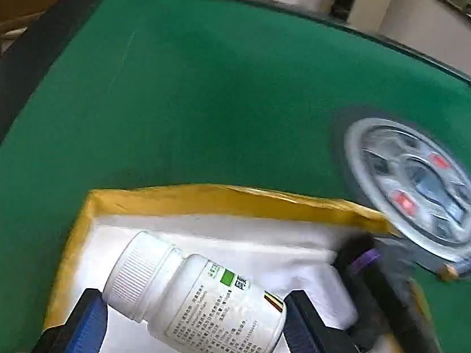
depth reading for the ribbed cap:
10.0 cm
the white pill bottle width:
2.9 cm
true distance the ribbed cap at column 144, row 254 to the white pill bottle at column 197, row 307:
2.2 cm
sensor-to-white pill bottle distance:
9.2 cm
